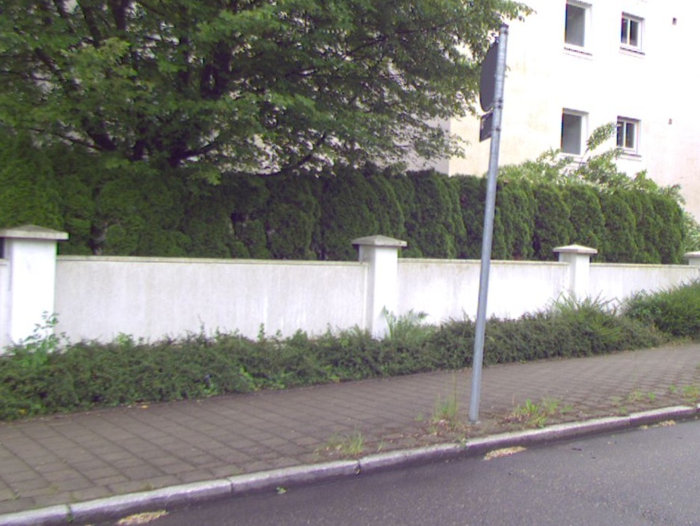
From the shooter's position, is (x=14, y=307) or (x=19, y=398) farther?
(x=14, y=307)

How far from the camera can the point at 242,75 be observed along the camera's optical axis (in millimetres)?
10283

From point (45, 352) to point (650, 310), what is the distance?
9038 millimetres

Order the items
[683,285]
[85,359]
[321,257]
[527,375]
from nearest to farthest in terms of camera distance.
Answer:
1. [85,359]
2. [527,375]
3. [321,257]
4. [683,285]

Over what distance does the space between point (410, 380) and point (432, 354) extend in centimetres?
89

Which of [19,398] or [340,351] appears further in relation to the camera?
[340,351]

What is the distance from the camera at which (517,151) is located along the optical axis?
18.5 metres

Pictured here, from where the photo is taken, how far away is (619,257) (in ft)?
43.5

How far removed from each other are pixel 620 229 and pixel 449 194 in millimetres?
3835

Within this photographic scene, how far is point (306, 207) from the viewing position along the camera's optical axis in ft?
31.1

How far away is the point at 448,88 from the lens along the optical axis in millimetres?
9845

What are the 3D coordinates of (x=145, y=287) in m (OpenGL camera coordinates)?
(-1.98, -0.23, -8.13)

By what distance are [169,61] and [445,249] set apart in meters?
4.46

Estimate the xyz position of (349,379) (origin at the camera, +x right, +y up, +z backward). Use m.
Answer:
(0.01, -1.16, -8.34)

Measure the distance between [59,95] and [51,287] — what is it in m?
1.81

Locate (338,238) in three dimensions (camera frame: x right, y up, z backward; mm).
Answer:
(-116, 285, -9794)

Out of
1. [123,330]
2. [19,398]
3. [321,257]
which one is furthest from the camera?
[321,257]

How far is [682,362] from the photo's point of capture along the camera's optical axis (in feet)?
31.0

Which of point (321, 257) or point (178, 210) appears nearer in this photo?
point (178, 210)

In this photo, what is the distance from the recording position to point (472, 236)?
11.3 m

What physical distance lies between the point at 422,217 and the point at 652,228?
5.22 m

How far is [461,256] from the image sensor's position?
1145 centimetres

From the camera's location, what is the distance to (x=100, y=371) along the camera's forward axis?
7.16 metres
